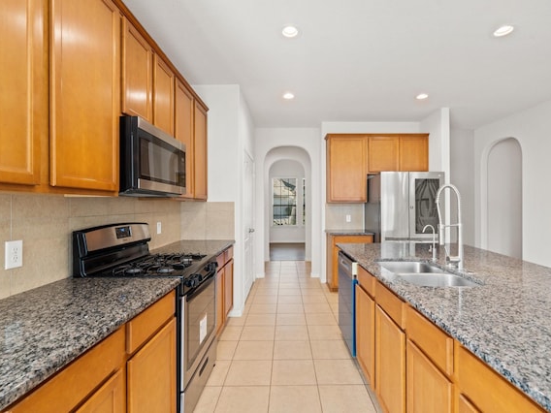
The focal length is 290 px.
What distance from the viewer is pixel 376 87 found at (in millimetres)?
3371

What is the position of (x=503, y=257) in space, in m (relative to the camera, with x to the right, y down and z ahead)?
(1.71, 0.38, 2.04)

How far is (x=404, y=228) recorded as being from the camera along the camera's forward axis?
4003 millimetres

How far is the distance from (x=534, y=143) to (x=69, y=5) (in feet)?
17.5

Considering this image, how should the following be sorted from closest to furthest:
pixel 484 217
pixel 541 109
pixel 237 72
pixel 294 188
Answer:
pixel 237 72 → pixel 541 109 → pixel 484 217 → pixel 294 188

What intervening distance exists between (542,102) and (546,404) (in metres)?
4.80

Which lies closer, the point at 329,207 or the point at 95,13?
the point at 95,13

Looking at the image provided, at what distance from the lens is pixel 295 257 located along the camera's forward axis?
718 cm

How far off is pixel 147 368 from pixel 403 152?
14.5ft

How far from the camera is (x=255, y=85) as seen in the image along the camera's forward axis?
11.1 feet

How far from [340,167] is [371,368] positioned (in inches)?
128

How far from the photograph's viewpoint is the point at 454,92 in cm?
348

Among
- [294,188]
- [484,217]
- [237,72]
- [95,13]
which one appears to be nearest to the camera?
[95,13]

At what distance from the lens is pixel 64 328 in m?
0.99

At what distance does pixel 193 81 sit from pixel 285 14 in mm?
1615

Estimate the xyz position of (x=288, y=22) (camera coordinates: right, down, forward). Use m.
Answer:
(0.10, -1.40, 2.17)

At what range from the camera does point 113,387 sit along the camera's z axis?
1.08 meters

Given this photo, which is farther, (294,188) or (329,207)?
(294,188)

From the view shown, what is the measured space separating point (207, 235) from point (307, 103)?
2.20 m

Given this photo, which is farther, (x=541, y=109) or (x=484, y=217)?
(x=484, y=217)

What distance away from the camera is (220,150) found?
3.40 metres

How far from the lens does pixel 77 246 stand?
1679mm

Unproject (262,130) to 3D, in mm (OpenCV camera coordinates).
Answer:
(-225, -1375, 5162)
